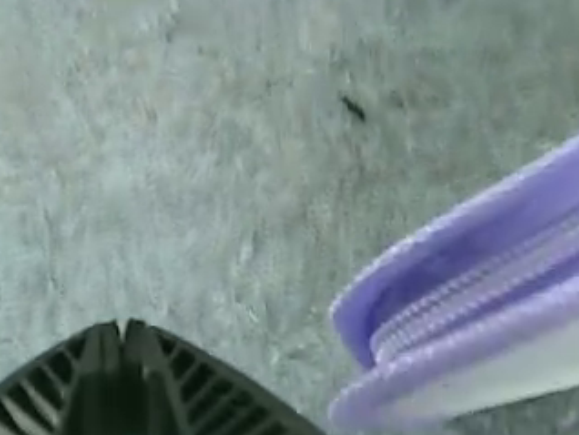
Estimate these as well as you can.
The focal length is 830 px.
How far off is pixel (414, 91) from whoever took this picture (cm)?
It's 29.8 centimetres away.
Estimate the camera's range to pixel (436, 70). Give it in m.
It's about 0.299 metres away.
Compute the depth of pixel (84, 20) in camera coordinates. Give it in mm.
Approximately 290 millimetres.
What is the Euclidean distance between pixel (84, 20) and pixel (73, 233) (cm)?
Close to 7.7 centimetres.
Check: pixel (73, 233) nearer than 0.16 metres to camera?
No
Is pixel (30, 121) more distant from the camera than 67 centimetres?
No
